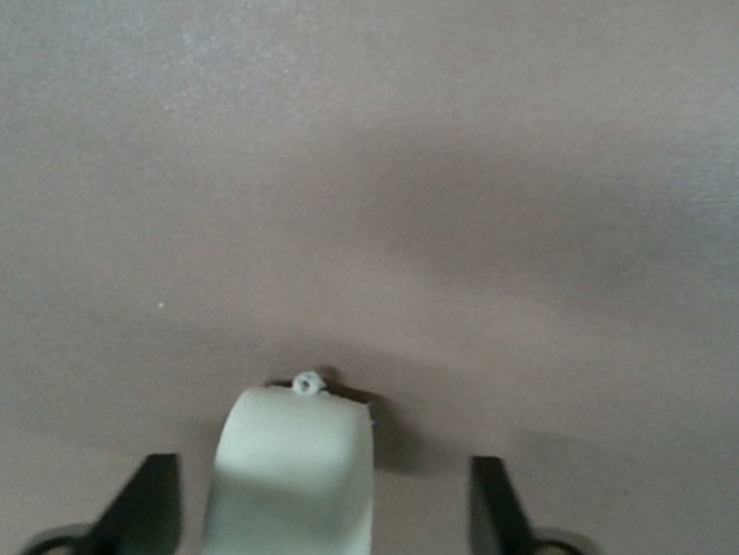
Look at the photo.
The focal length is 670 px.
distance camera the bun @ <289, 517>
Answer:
About 0.136 m.
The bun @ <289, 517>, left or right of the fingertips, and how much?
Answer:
0.005 m to the left.
